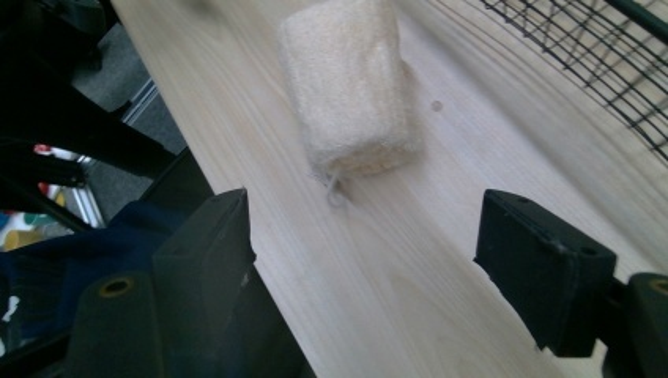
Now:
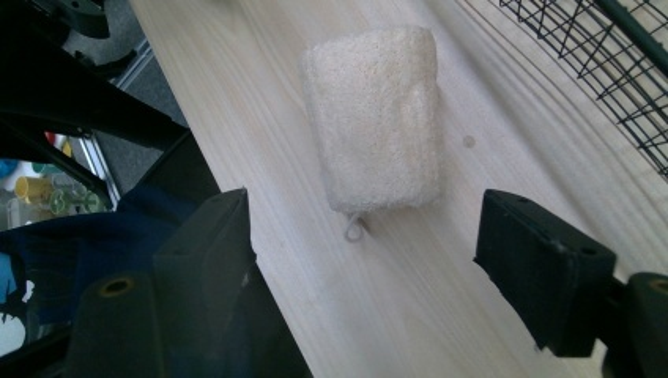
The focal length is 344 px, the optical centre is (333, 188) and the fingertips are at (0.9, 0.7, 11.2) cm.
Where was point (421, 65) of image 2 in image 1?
[382, 25]
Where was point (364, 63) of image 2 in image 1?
[331, 24]
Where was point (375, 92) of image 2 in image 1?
[342, 47]
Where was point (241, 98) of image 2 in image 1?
[227, 95]
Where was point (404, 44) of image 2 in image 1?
[364, 7]
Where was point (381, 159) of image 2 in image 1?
[351, 104]
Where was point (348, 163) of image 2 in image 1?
[322, 112]
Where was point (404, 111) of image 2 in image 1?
[369, 63]
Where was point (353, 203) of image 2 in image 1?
[329, 149]
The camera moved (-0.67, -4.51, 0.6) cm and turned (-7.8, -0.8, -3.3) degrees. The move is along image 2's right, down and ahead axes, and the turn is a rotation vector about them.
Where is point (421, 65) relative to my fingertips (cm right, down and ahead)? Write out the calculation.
In image 1: (382, 25)
Lens distortion: small
Without the rotation = (382, 25) rotated by (7.8, 0.8, 3.3) degrees = (402, -34)
Parallax in y = -34 - 65 = -99 px
Pixels from centre = -34 - 188 = -222 px
Depth = (focal length · move down - pixels from centre · move ahead) / parallax = (344 · (-4.51) - (-222) · 0.6) / (-99) = (-1551.44 - (-133.2)) / (-99) = -1418.24 / (-99) = 14.3 cm
Right of the camera = (x - centre x) · depth / focal length = (421 - 333) · 14.3 / 344 = 3.7 cm
Down from the camera = (y - centre y) · depth / focal length = (65 - 188) · 14.3 / 344 = -5.1 cm
Offset = (right, down, depth) - fingertips = (3.7, -5.1, 14.3) - (0.9, 0.7, 11.2) = (2.8, -5.8, 3.1) cm
Would closing now pinch that exact spot? no
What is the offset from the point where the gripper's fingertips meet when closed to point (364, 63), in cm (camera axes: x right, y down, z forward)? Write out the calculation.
In image 1: (331, 24)
Lens distortion: small
Without the rotation = (331, 24) rotated by (7.8, 0.8, 3.3) degrees = (347, -38)
Parallax in y = -38 - 63 = -101 px
Pixels from centre = -38 - 188 = -226 px
Depth = (focal length · move down - pixels from centre · move ahead) / parallax = (344 · (-4.51) - (-226) · 0.6) / (-101) = (-1551.44 - (-135.6)) / (-101) = -1415.84 / (-101) = 14.0 cm
Right of the camera = (x - centre x) · depth / focal length = (364 - 333) · 14.0 / 344 = 1.3 cm
Down from the camera = (y - centre y) · depth / focal length = (63 - 188) · 14.0 / 344 = -5.1 cm
Offset = (right, down, depth) - fingertips = (1.3, -5.1, 14.0) - (0.9, 0.7, 11.2) = (0.4, -5.8, 2.8) cm
Would closing now pinch that exact spot? no
